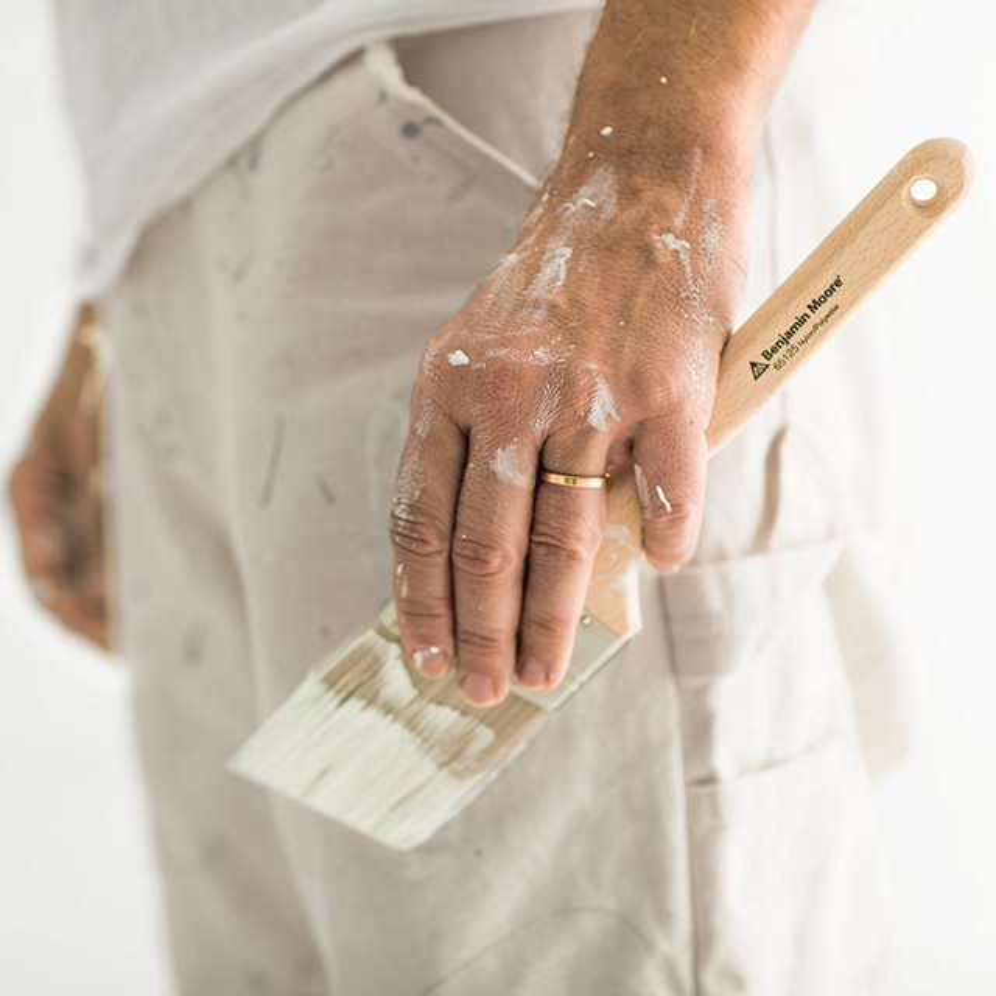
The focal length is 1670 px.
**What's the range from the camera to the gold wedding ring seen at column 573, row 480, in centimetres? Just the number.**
50.9

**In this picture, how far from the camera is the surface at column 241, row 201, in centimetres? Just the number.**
64.9

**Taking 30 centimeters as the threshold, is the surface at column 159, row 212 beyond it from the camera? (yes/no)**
Yes

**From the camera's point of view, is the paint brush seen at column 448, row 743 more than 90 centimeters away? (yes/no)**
No

